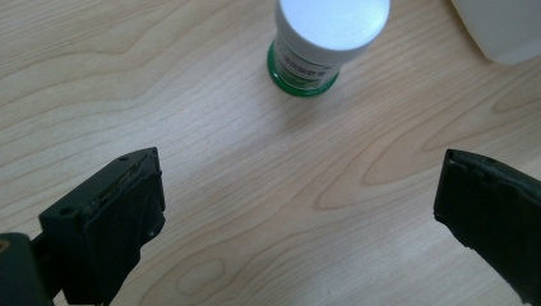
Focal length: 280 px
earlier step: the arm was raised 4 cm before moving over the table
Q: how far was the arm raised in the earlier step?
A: the arm was raised 4 cm.
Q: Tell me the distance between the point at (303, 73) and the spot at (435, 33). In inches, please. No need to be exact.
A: 4 inches
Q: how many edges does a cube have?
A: twelve edges
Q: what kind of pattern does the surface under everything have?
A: wavy wood grain
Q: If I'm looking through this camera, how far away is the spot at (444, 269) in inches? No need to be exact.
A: 6 inches
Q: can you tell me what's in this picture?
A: a black gripper is spread open over a light wood-look surface, with a small white-topped container near the top and part of a whitish object in the upper right corner.
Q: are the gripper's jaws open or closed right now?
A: the jaws are open, with a wide gap between them.
